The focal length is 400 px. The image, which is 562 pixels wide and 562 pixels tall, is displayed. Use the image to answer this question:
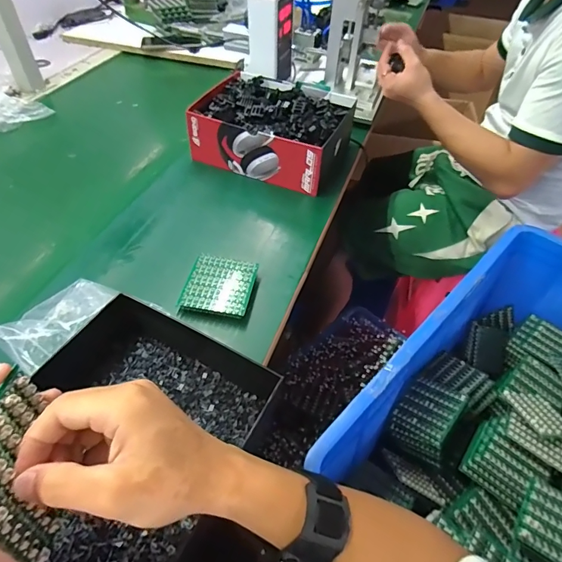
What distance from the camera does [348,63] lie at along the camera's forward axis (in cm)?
87.9

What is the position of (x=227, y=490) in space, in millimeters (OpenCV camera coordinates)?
(-31, 122, 236)

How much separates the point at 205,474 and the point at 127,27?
4.721 feet

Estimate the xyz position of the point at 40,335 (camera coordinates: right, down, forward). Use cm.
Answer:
(-26.2, 5.9, 44.5)

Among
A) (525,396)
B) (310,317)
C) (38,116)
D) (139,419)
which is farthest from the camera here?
(310,317)

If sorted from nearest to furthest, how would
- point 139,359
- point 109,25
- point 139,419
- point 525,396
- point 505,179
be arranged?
1. point 139,419
2. point 139,359
3. point 525,396
4. point 505,179
5. point 109,25

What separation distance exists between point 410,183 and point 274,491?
973mm

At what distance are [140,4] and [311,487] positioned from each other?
4.690 ft

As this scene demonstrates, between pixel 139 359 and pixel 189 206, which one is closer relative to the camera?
pixel 139 359

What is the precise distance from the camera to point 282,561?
249 millimetres

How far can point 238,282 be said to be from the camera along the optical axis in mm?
516

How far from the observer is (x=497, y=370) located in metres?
0.778

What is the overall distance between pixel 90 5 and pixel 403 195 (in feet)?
3.676

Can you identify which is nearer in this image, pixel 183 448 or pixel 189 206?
pixel 183 448

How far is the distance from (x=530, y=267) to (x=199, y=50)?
0.958 meters

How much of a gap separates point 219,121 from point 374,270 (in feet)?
1.819

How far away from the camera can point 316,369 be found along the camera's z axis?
31.36 inches

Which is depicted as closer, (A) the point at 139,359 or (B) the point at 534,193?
(A) the point at 139,359

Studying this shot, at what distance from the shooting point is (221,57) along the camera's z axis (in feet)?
3.590

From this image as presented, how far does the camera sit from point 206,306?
0.492 m

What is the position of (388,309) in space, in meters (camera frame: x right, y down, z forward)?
(0.359, 0.096, 1.353)

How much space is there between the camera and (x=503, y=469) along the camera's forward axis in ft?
1.702

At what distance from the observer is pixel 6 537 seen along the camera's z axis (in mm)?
206
